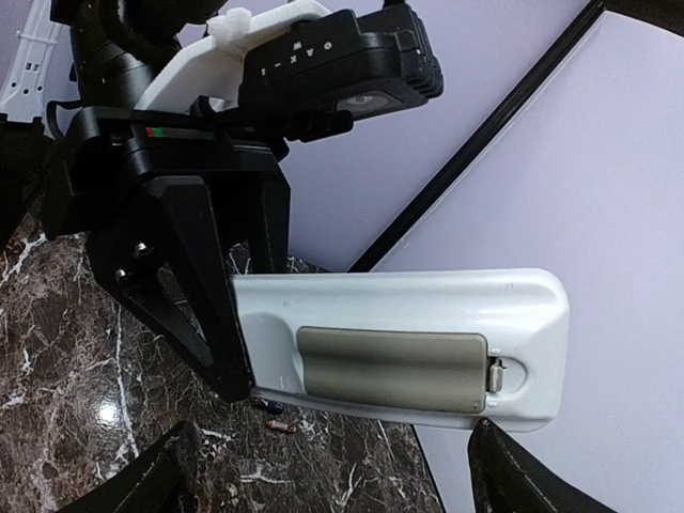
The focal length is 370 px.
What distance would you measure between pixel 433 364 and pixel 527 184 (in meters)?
0.697

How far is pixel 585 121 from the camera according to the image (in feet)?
1.893

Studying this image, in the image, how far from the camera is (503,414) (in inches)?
3.27

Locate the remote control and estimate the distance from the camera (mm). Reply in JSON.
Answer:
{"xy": [428, 305], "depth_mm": 93}

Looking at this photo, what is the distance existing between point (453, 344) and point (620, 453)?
54.3 cm

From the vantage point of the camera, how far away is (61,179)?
0.096 m

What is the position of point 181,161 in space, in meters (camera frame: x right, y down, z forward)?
(-0.049, -0.031, 0.109)

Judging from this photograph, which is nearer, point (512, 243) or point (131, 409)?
point (131, 409)

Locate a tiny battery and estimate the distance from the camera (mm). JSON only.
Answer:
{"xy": [280, 425], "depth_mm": 452}

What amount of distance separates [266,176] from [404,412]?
0.100 metres

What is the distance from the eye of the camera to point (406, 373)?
94 millimetres

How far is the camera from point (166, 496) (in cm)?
7.3

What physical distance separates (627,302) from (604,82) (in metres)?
0.461

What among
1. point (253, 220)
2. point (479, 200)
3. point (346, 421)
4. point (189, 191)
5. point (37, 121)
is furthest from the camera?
point (479, 200)

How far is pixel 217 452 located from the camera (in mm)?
372

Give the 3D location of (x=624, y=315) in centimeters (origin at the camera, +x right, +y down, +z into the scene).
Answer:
(45.2, 9.0, 43.6)

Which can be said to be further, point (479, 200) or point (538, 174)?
point (479, 200)

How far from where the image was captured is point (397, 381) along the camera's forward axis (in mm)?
95

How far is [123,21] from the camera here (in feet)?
0.400
